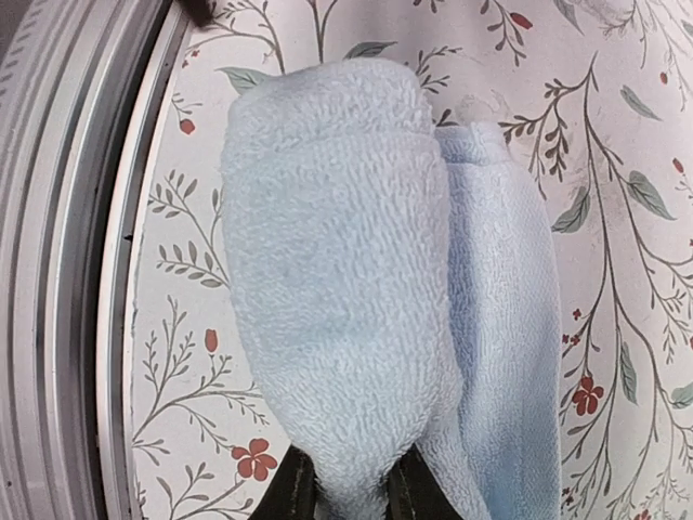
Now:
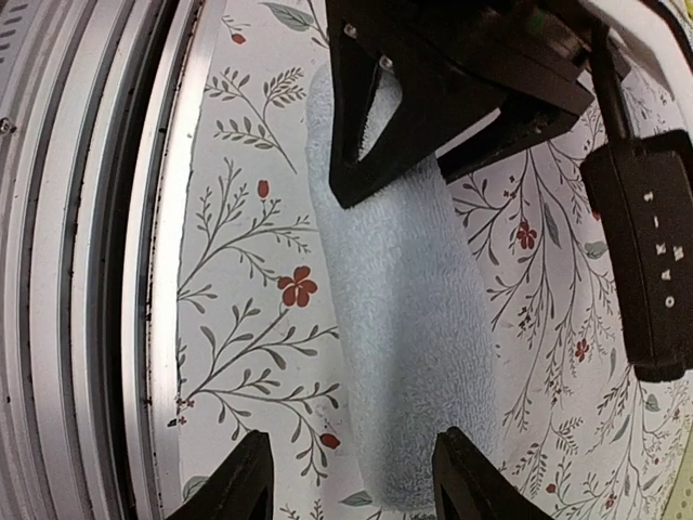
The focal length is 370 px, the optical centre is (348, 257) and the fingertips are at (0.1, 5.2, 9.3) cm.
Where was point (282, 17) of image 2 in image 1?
[242, 88]
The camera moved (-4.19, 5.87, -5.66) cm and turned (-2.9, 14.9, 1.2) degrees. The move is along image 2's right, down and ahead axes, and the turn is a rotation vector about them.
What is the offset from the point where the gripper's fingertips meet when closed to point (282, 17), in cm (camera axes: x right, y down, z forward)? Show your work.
Match in image 1: (242, 88)
Lens distortion: noticeable, but triangulation still works here
With the camera's turn undone = (242, 88) rotated by (2.9, -14.9, -1.2) degrees = (117, 46)
Disparity in x = 117 - 282 = -165 px
Pixels from centre = 117 - 348 = -231 px
Depth = (focal length × move right - pixels from centre × move ahead) / disparity = (370 × (-4.19) - (-231) × (-5.66)) / (-165) = (-1550.3 - 1307.46) / (-165) = -2857.76 / (-165) = 17.3 cm
Right of the camera ≈ -3.7 cm
Down from the camera ≈ -13.3 cm
Offset = (right, down, depth) - fingertips = (-3.7, -13.3, 17.3) - (0.1, 5.2, 9.3) = (-3.8, -18.5, 8.0) cm
Would the fingertips close on that exact spot? no
